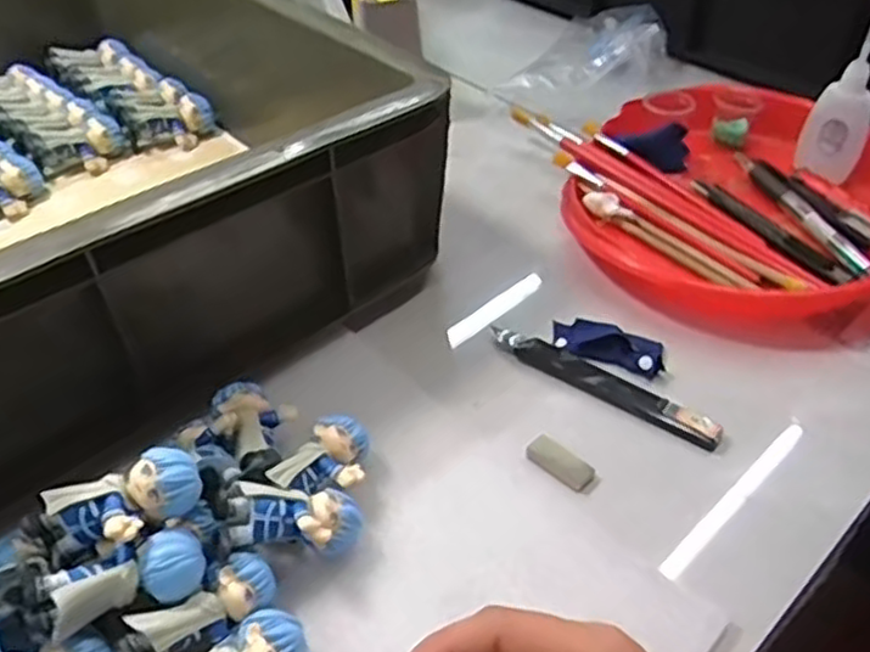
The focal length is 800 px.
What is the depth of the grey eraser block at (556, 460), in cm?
40.5
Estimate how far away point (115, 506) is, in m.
0.301
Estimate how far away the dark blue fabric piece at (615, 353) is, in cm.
45.8
